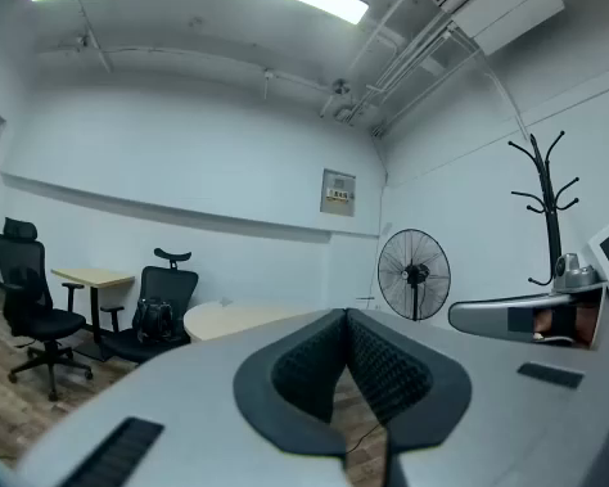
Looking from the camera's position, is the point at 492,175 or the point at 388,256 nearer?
the point at 492,175

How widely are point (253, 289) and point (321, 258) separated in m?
0.929

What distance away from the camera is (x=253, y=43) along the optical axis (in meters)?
1.755

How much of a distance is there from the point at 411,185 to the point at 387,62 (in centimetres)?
172.7

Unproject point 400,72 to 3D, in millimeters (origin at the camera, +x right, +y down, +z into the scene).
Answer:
(1099, -2117, 1659)

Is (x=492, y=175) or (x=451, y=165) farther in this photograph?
(x=451, y=165)

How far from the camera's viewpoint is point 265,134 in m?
2.408

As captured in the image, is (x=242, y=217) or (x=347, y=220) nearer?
(x=242, y=217)

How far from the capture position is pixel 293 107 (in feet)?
8.337

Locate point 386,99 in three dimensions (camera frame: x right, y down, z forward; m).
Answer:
(1.108, -2.081, 2.179)

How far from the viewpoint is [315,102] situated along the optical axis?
8.297 ft

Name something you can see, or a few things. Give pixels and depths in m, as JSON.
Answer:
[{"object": "wall notice", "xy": [338, 193], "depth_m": 2.621}]

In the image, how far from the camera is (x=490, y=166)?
3.983ft

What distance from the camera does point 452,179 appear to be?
1.639 m

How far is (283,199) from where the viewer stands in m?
2.423

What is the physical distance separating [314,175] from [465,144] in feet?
6.323

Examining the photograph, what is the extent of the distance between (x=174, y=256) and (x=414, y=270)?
245.1cm

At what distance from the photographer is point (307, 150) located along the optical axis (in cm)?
254.8
